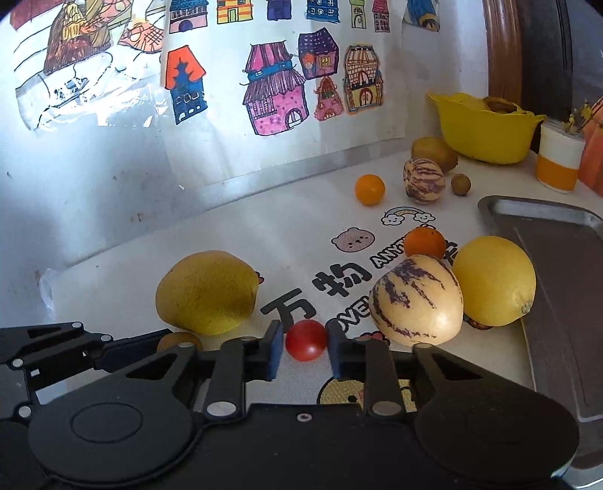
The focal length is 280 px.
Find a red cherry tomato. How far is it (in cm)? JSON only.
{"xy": [305, 339], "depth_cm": 14.7}
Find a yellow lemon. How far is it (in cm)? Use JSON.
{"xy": [494, 281], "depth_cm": 12.9}
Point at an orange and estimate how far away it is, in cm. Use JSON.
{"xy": [424, 243], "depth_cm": 19.5}
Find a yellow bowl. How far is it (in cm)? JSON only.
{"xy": [486, 128], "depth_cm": 31.2}
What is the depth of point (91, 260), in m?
0.213
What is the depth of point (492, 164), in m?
0.365
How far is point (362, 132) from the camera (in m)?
0.361
